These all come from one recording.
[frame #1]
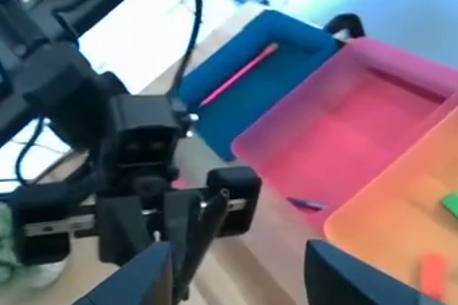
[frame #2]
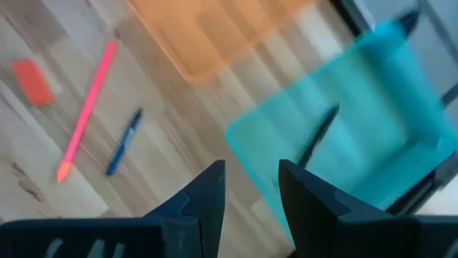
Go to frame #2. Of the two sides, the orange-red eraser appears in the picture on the left.
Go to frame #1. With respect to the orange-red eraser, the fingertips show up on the left side of the frame.
